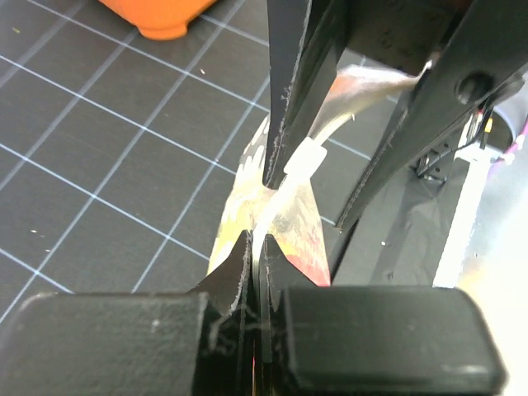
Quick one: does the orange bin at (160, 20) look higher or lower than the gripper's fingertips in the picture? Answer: Higher
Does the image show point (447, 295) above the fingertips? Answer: No
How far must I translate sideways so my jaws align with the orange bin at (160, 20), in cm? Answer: Left: 13.6 centimetres
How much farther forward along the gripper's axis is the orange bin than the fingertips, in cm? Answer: 38.9 centimetres
